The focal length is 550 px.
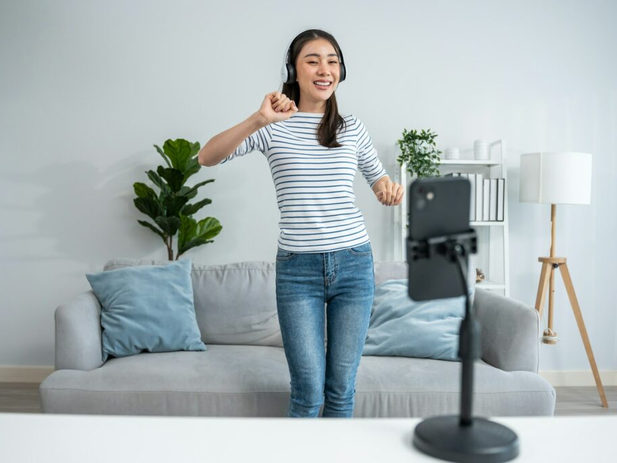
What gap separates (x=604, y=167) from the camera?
363 cm

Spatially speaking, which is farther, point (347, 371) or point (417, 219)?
point (347, 371)

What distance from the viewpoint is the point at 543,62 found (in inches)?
142

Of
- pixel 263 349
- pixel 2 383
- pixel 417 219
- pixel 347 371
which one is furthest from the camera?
pixel 2 383

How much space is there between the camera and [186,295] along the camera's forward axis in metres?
2.61

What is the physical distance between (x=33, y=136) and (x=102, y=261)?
92 centimetres

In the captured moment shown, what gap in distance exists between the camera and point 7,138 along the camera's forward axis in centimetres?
355

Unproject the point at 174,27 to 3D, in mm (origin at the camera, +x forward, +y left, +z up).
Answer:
(3532, 860, 1305)

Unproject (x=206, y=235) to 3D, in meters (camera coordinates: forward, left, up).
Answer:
(3.32, 0.61, -0.03)

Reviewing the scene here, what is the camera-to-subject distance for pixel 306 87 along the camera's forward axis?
1.66m

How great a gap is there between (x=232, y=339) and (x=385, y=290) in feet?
2.57

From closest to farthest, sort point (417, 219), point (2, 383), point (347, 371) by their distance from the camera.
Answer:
point (417, 219) → point (347, 371) → point (2, 383)

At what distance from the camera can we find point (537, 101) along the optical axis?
3625 mm

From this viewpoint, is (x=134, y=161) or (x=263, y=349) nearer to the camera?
(x=263, y=349)

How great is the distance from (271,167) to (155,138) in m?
2.12

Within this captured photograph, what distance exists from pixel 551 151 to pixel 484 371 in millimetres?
1876

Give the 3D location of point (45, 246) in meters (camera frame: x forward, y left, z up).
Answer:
(3.57, 1.70, -0.09)

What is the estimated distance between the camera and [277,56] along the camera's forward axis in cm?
357

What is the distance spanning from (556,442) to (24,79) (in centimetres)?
371

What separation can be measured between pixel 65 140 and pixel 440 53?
2.50 m

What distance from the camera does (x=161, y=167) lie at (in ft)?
10.5

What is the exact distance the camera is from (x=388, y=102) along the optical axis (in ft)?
11.8

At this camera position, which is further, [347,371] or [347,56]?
[347,56]
